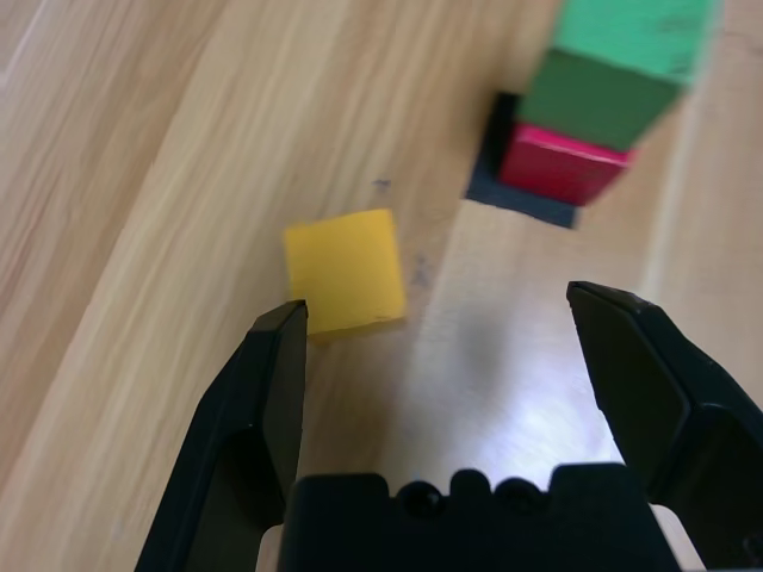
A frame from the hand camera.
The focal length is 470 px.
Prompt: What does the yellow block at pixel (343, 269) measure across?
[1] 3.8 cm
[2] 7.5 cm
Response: 1

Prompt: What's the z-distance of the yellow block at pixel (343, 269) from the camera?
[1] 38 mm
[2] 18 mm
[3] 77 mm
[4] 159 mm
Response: 4

